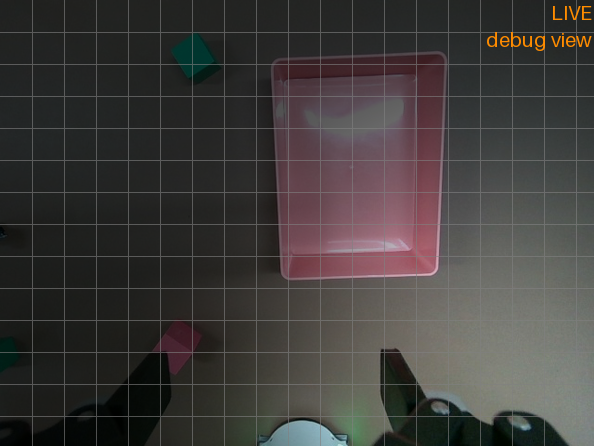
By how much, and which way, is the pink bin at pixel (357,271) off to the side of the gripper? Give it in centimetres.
10.8 right
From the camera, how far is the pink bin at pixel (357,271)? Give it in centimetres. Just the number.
57.4
